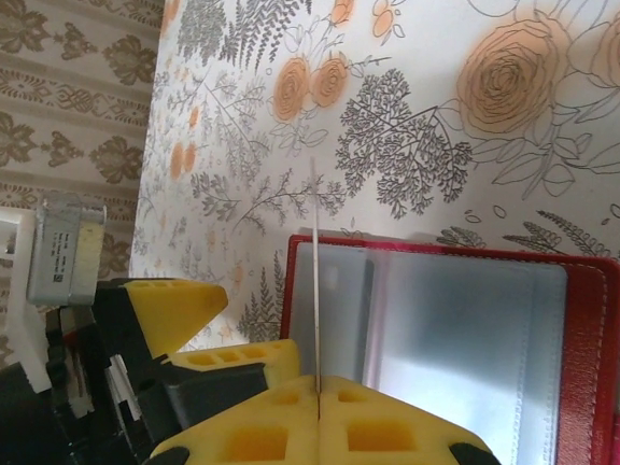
How much farther off is the point at 201,151 than the point at 312,366 (cm)? Use a full sentence. From the camera, the point at 201,151 is more distant than the point at 312,366 by 16.5 centimeters.
The point at 508,134 or the open card holder seen at 595,323: which one is nearer the camera? Use a full sentence. Out of the point at 508,134 and the open card holder seen at 595,323, closest to the camera is the open card holder seen at 595,323.
What's farther from the viewpoint: the point at 618,447 or the point at 400,209? Use a full sentence. Between the point at 618,447 and the point at 400,209, the greater distance from the camera belongs to the point at 400,209.
distance from camera to the point at 306,350 (cm)? Answer in a sentence. The distance from the camera to the point at 306,350 comes out to 21.9 centimeters.
What's the depth to the point at 54,208 (cm)? Use a full sentence. From where the picture was taken, the point at 54,208 is about 16.0 centimeters away.
How far is the point at 618,447 away from the open card holder seen at 595,323 (cm)? Use a full sentence. The open card holder seen at 595,323 lies at a distance from the point at 618,447 of about 3.2 centimeters.
